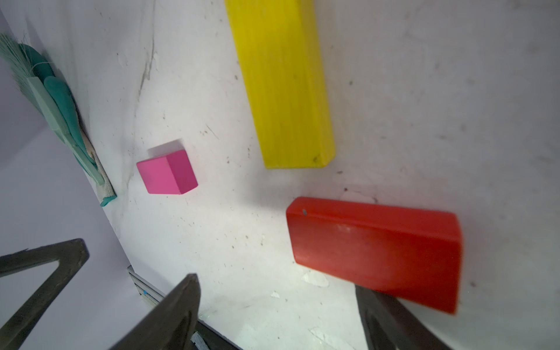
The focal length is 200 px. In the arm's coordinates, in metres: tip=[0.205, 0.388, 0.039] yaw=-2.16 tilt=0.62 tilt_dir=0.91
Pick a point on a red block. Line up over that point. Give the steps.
Red block: at (375, 251)
Spot straight below the gripper: (302, 250)
Gap right in the picture ≈ 0.036 m
Gap up in the picture ≈ 0.031 m
Picture right, in the arm's axes = (cos(yaw), sin(yaw)) = (cos(-2.16), sin(-2.16)) = (-0.556, -0.831)
Picture up, in the arm's axes = (-sin(yaw), cos(yaw)) = (0.831, -0.556)
Move = gap right × picture right + gap up × picture up = 0.036 × (-0.556, -0.831) + 0.031 × (0.831, -0.556) = (0.006, -0.047) m
Target = tip + move = (0.205, 0.388) + (0.006, -0.047) = (0.211, 0.341) m
Length of the move = √(0.006² + (-0.047)²) = 0.047 m
Lined up before moving (within 0.02 m)? 0.047 ≥ 0.02, so no
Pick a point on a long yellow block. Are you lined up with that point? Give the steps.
Long yellow block: at (281, 81)
Spot straight below the gripper: (302, 250)
Gap right in the picture ≈ -0.005 m
Gap up in the picture ≈ 0.083 m
Picture right, in the arm's axes = (cos(yaw), sin(yaw)) = (cos(-2.16), sin(-2.16)) = (-0.556, -0.831)
Picture up, in the arm's axes = (-sin(yaw), cos(yaw)) = (0.831, -0.556)
Move = gap right × picture right + gap up × picture up = -0.005 × (-0.556, -0.831) + 0.083 × (0.831, -0.556) = (0.072, -0.042) m
Target = tip + move = (0.205, 0.388) + (0.072, -0.042) = (0.277, 0.346) m
Length of the move = √(0.072² + (-0.042)²) = 0.083 m
Lined up (within 0.02 m)? 0.083 ≥ 0.02, so no
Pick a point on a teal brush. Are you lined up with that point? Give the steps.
Teal brush: at (60, 115)
Spot straight below the gripper: (302, 250)
Gap right in the picture ≈ -0.353 m
Gap up in the picture ≈ 0.041 m
Picture right, in the arm's axes = (cos(yaw), sin(yaw)) = (cos(-2.16), sin(-2.16)) = (-0.556, -0.831)
Picture up, in the arm's axes = (-sin(yaw), cos(yaw)) = (0.831, -0.556)
Move = gap right × picture right + gap up × picture up = -0.353 × (-0.556, -0.831) + 0.041 × (0.831, -0.556) = (0.230, 0.271) m
Target = tip + move = (0.205, 0.388) + (0.230, 0.271) = (0.435, 0.659) m
Length of the move = √(0.230² + 0.271²) = 0.355 m
Lined up (within 0.02 m)? 0.355 ≥ 0.02, so no
